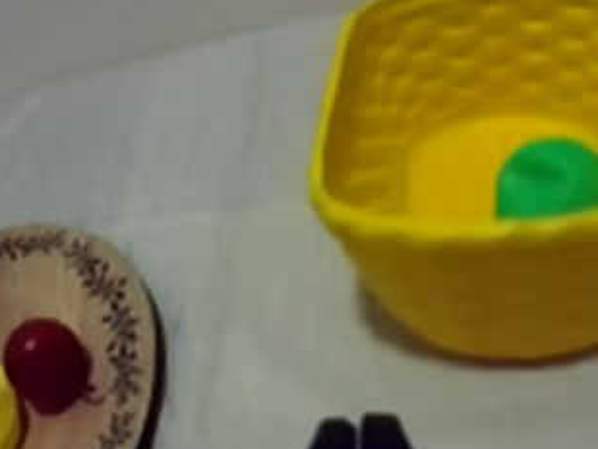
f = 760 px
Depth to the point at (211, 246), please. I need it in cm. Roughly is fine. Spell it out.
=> forty-seven centimetres
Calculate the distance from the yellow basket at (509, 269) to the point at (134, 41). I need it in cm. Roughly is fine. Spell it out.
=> forty-nine centimetres
